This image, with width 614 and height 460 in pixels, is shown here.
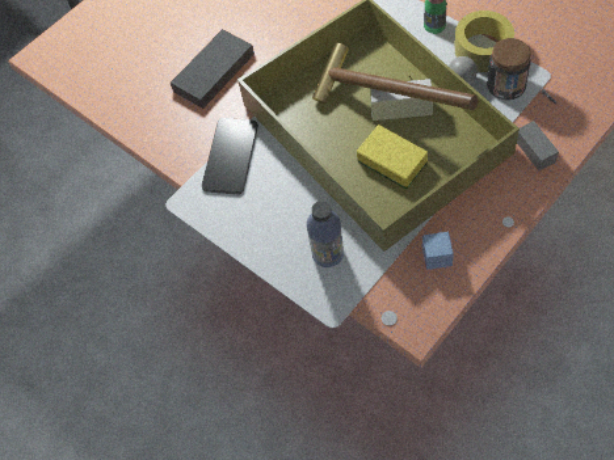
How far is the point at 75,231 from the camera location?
7.466 feet

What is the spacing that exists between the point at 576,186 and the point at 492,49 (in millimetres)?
725

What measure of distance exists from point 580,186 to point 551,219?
12.4cm

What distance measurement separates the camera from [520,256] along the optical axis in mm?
2126

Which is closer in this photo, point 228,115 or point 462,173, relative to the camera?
point 462,173

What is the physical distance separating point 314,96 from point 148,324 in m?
0.79

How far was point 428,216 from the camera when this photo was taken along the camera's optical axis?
1495mm

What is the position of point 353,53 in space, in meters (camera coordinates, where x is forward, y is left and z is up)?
(1.685, -0.088, 0.335)

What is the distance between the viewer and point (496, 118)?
1516mm

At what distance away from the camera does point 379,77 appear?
1.53 meters

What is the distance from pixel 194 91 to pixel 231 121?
0.09 metres

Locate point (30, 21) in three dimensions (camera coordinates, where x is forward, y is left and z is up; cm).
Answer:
(263.7, 79.7, 60.4)

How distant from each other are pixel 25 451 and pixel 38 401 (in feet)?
0.37

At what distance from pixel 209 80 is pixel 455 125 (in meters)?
0.46

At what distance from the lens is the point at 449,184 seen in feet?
4.77

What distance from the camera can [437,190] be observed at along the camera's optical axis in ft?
4.73

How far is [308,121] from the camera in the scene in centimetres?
161.7

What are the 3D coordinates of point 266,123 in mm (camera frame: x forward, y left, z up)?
(1598, 71, 189)

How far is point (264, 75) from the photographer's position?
1617mm
